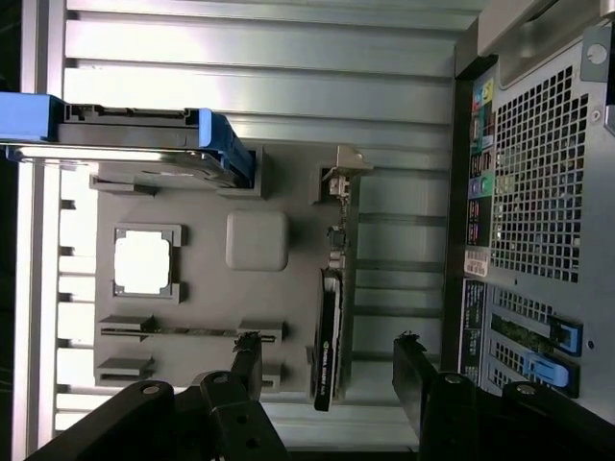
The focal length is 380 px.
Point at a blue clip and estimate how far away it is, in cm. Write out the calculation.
Position in the image: (536, 365)
Edge pixels: (524, 361), (569, 378)
Size in the image = sqrt((569 - 524)**2 + (378 - 361)**2) = 48 px
True size ~ 2.3 cm
Depth = focal length * true size / size in the image = 380 * 2.3 / 48 = 18.2 cm
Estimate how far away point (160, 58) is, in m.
0.320
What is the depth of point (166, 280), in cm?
30.2
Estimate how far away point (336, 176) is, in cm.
24.5
